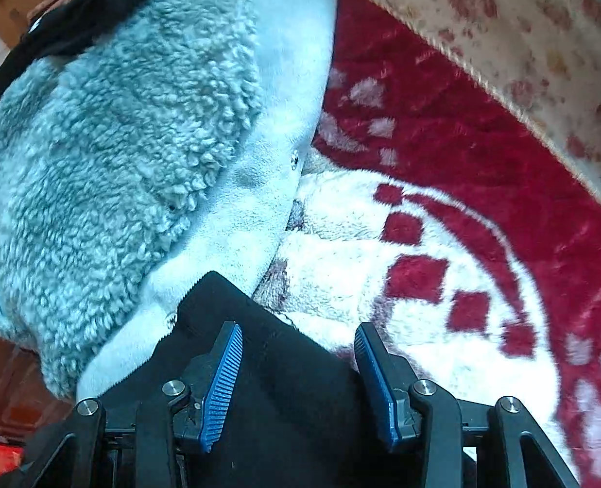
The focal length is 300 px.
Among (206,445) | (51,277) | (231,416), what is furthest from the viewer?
(51,277)

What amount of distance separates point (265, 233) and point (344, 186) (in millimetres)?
61

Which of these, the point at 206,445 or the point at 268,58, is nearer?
the point at 206,445

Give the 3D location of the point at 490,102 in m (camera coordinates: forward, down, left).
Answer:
(0.168, -0.104, -0.138)

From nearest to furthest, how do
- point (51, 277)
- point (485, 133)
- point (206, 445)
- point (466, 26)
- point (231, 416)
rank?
point (206, 445) → point (231, 416) → point (51, 277) → point (485, 133) → point (466, 26)

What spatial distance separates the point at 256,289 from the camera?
0.537 ft

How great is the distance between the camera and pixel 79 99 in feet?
0.406

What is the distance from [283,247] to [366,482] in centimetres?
13.0

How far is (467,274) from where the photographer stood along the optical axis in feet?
0.438

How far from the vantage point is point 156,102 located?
0.511 ft

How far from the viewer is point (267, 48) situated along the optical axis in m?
0.164

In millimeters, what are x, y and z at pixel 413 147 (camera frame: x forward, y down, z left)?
(185, -65, -76)

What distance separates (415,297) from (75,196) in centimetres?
19.7

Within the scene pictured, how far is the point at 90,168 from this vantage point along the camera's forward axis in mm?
144

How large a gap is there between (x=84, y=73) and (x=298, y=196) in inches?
6.42

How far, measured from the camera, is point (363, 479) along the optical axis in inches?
3.16

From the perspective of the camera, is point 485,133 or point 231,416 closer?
point 231,416

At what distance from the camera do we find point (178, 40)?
0.154m

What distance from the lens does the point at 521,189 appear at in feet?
0.481

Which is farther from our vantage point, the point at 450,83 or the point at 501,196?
the point at 450,83

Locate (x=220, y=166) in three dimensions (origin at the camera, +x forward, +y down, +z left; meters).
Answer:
(0.167, -0.046, 0.046)

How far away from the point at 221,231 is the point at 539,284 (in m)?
0.176

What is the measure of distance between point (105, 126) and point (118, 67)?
3.9 cm
